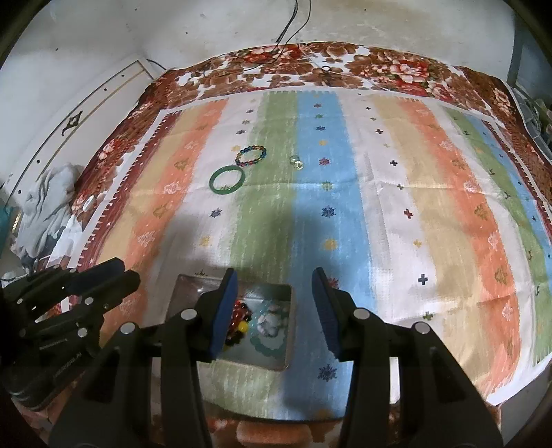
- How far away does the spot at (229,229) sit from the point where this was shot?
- 33.7 centimetres
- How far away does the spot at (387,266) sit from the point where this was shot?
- 26.4 centimetres
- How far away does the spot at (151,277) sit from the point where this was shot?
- 30.1 centimetres
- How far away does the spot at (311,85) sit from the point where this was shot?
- 59.2 centimetres
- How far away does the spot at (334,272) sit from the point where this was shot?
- 27.4 centimetres
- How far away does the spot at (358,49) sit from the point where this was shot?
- 62.7 centimetres
